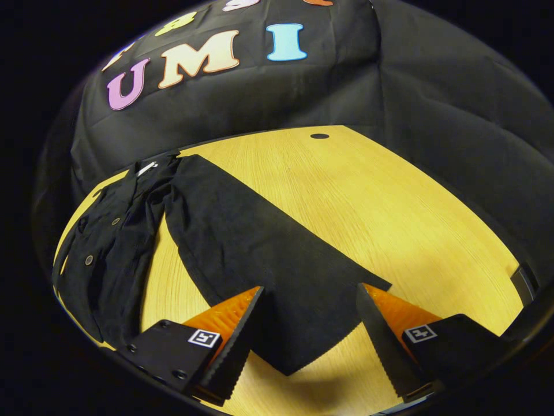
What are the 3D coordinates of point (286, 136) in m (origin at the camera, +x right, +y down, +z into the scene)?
(0.022, -0.245, 0.534)

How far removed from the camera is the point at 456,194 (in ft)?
1.625

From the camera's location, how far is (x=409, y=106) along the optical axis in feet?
1.889

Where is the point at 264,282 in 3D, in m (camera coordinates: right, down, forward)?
(-0.013, 0.074, 0.157)

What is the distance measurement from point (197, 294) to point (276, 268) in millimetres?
84

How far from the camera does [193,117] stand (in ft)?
2.378

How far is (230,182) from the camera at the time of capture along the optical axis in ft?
1.026

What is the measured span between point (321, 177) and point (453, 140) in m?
0.642

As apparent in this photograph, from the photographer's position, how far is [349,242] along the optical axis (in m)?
0.179

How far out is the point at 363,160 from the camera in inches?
13.02

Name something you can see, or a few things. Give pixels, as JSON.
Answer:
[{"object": "garment", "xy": [107, 254]}]

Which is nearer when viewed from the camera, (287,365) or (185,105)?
(287,365)

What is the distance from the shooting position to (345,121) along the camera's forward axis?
2.666 feet

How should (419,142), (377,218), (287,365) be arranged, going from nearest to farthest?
(287,365) < (377,218) < (419,142)

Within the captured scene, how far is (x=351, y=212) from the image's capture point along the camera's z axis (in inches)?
8.47

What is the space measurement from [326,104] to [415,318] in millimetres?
937

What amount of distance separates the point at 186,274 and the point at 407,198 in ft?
0.991
